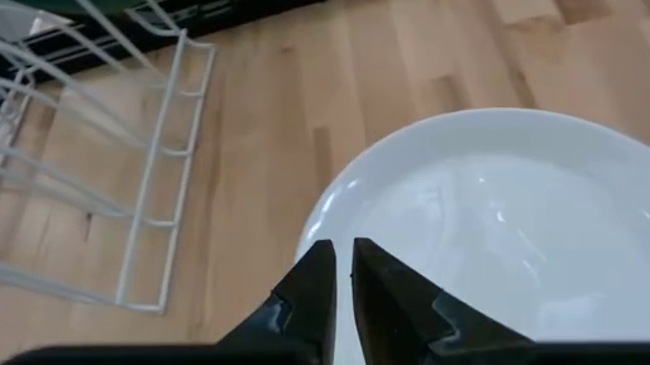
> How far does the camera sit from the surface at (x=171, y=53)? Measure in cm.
46.1 centimeters
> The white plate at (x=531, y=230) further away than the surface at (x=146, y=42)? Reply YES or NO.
NO
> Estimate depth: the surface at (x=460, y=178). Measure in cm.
27.7 centimeters
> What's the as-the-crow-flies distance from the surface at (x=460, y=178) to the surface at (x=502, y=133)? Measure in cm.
3.8 centimeters
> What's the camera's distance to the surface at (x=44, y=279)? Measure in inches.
13.8 inches
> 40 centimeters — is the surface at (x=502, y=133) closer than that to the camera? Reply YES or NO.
YES
